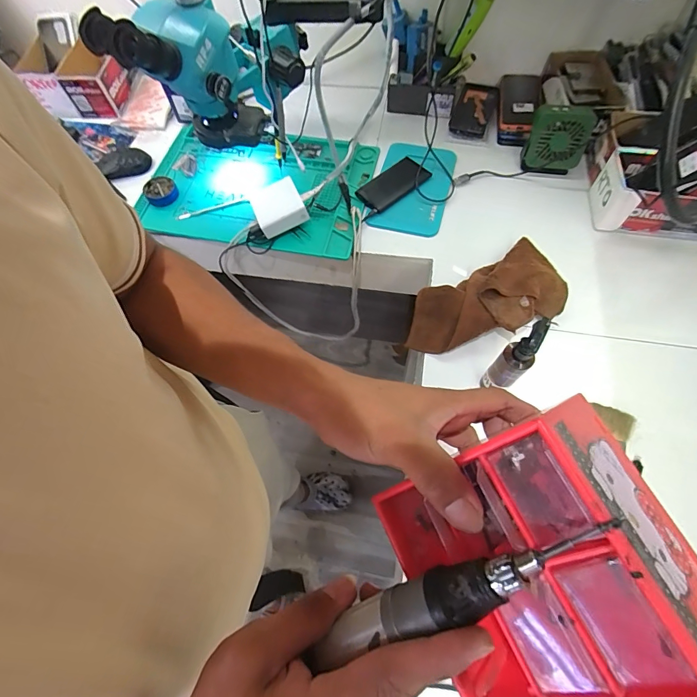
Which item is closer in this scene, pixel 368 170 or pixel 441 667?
pixel 441 667

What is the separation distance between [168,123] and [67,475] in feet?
2.967

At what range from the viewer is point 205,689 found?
0.198 meters

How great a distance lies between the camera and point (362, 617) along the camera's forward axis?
8.24 inches

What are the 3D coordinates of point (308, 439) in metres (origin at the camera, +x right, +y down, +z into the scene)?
(-0.137, 0.309, 1.314)

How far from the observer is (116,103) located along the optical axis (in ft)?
2.767

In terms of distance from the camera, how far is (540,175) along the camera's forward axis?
73.5 centimetres

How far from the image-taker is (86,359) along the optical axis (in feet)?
0.587

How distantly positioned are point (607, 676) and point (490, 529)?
0.250 feet

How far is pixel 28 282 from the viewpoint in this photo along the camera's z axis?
0.159 m

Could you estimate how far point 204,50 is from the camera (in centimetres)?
50.1

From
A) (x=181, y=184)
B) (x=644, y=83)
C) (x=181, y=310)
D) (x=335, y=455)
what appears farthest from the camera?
(x=335, y=455)

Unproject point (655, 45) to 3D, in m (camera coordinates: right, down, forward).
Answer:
(0.521, -0.515, 0.655)

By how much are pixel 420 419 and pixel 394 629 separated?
0.107 m

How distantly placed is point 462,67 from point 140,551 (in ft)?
2.900

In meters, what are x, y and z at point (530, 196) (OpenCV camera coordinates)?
(0.345, -0.289, 0.732)

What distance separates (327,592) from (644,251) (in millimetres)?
747

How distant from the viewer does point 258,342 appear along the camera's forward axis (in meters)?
0.289

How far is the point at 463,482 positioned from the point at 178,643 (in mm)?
206

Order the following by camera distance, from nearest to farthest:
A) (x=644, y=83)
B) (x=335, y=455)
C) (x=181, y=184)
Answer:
(x=644, y=83), (x=181, y=184), (x=335, y=455)

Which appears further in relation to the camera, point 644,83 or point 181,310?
point 644,83

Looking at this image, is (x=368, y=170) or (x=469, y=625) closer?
(x=469, y=625)

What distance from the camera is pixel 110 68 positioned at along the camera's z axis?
811 mm
